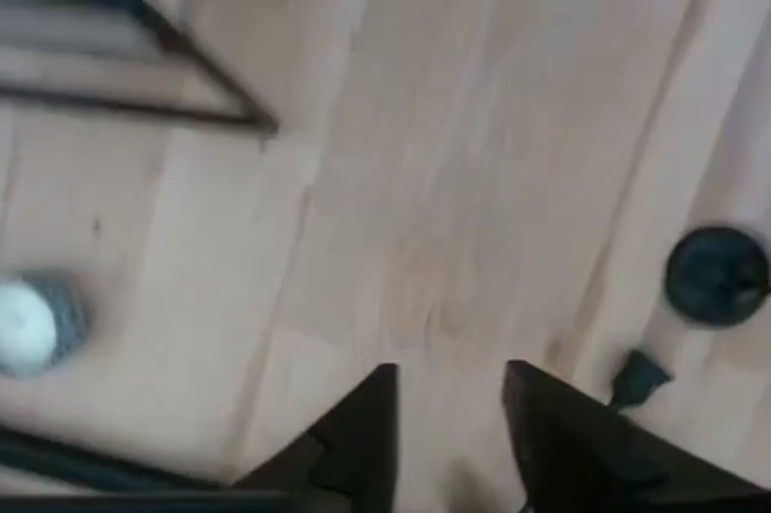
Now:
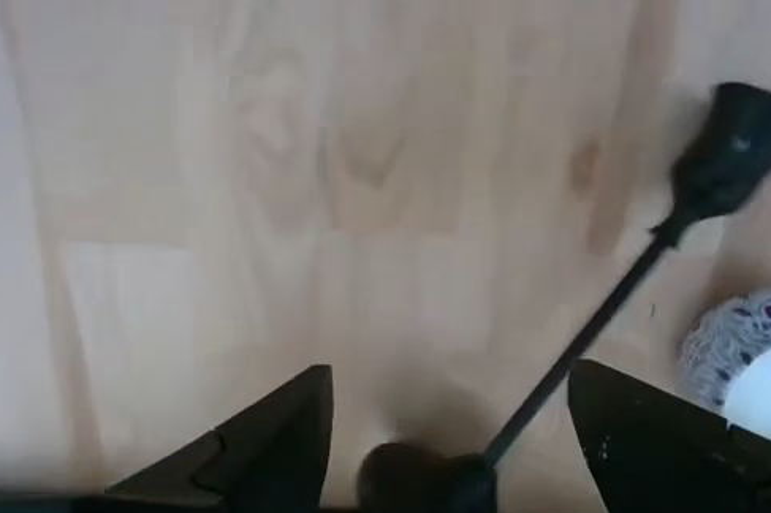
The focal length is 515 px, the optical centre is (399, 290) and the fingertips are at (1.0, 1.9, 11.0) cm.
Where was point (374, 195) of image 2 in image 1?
[450, 342]
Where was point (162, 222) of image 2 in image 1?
[335, 329]
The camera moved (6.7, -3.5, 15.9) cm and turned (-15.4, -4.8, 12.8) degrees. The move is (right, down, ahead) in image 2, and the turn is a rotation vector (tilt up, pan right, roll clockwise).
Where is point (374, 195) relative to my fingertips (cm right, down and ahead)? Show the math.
Match in image 1: (450, 342)
Lens distortion: small
Corrected for the turn = (450, 342) rotated by (15.4, 4.8, -12.8) degrees = (490, 185)
Shift in x = 490 - 374 = 116 px
Pixels from centre = 490 - 399 = 91 px
Depth = (focal length * move right - pixels from centre * move ahead) / shift = (515 * 6.7 - 91 * 15.9) / 116 = (3450.5 - 1446.9) / 116 = 2003.6 / 116 = 17.3 cm
Right of the camera = (x - centre x) * depth / focal length = (374 - 399) * 17.3 / 515 = -0.8 cm
Down from the camera = (y - centre y) * depth / focal length = (195 - 290) * 17.3 / 515 = -3.2 cm
Offset = (right, down, depth) - fingertips = (-0.8, -3.2, 17.3) - (1.0, 1.9, 11.0) = (-1.8, -5.1, 6.3) cm
Between the fingers? no
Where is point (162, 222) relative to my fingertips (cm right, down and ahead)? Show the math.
Match in image 1: (335, 329)
Lens distortion: small
Corrected for the turn = (335, 329) rotated by (15.4, 4.8, -12.8) degrees = (373, 199)
Shift in x = 373 - 162 = 211 px
Pixels from centre = 373 - 399 = -26 px
Depth = (focal length * move right - pixels from centre * move ahead) / shift = (515 * 6.7 - (-26) * 15.9) / 211 = (3450.5 - (-413.4)) / 211 = 3863.9 / 211 = 18.3 cm
Right of the camera = (x - centre x) * depth / focal length = (162 - 399) * 18.3 / 515 = -8.4 cm
Down from the camera = (y - centre y) * depth / focal length = (222 - 290) * 18.3 / 515 = -2.4 cm
Offset = (right, down, depth) - fingertips = (-8.4, -2.4, 18.3) - (1.0, 1.9, 11.0) = (-9.4, -4.3, 7.3) cm
Between the fingers? no
